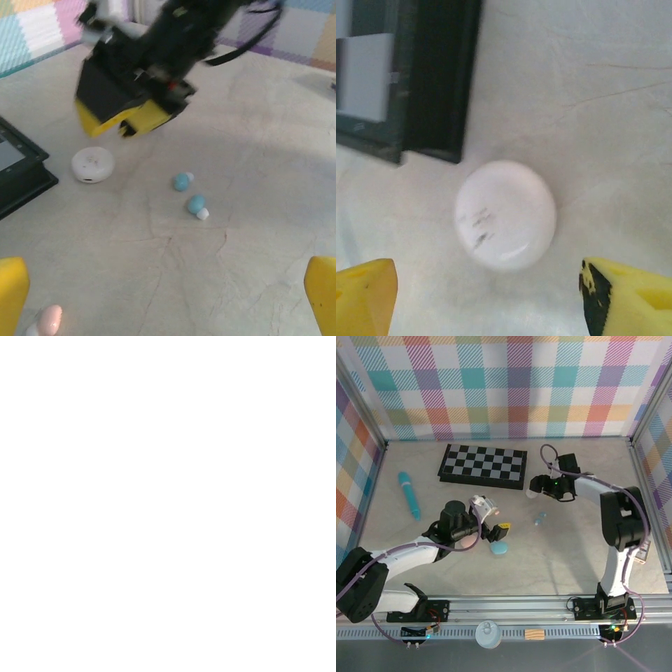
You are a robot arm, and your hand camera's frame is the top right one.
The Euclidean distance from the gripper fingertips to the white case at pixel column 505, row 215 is 2.8 centimetres.
